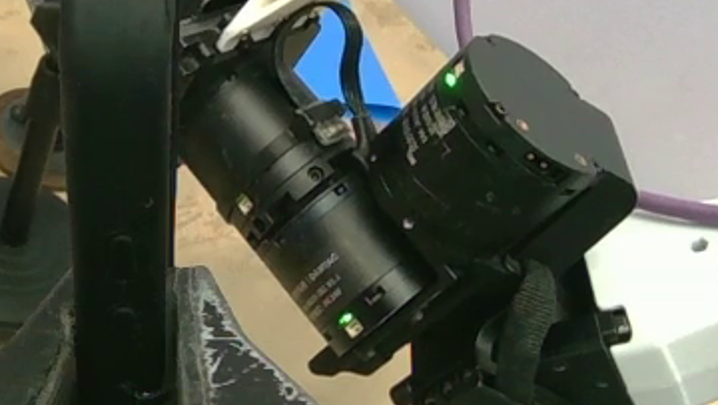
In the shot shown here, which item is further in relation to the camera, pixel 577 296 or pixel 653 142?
pixel 653 142

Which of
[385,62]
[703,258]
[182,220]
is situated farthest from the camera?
[385,62]

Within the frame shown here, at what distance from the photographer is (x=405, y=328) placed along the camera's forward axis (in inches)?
12.15

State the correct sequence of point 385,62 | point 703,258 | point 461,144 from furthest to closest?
point 385,62, point 703,258, point 461,144

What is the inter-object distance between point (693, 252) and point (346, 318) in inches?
4.74

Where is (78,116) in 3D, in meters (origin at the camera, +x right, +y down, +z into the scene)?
(-0.029, -0.009, 0.086)

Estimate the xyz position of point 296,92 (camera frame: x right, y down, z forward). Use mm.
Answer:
(-24, -41, 321)

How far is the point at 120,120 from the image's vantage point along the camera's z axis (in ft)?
0.284

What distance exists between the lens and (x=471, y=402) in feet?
1.015

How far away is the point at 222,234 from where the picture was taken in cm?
59.5

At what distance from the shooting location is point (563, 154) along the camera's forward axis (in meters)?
0.262

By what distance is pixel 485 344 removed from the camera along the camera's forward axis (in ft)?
1.011

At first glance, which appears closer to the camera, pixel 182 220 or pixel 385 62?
pixel 182 220

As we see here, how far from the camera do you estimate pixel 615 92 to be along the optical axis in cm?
86.3

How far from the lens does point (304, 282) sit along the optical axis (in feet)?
1.014

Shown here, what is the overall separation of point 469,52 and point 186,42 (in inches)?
3.74

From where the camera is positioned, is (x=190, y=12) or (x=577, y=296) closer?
(x=190, y=12)

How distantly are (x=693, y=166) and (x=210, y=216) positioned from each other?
463 millimetres

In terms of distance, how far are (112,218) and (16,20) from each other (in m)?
0.603

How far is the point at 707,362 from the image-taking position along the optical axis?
317mm

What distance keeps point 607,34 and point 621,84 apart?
1.92 inches

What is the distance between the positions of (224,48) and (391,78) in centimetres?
54.6

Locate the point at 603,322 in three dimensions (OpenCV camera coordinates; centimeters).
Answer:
(8.0, 4.0, 31.3)
